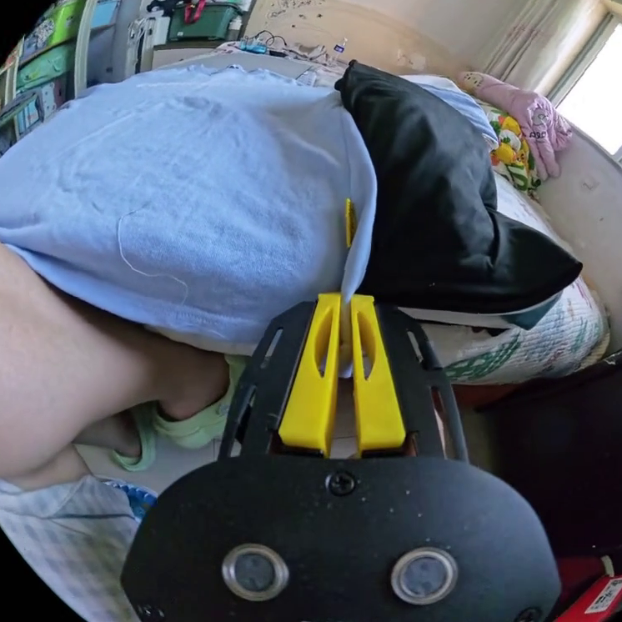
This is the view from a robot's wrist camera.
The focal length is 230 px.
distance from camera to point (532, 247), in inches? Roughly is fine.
I'd estimate 10 inches.
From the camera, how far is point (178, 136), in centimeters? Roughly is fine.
It's roughly 27 centimeters from the lens.
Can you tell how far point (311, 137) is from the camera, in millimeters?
It's 311 millimeters away.
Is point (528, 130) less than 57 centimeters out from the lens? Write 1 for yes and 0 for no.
0
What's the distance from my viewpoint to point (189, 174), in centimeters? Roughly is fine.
It's 26 centimeters away.
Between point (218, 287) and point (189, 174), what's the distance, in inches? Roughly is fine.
About 6 inches, straight-line.
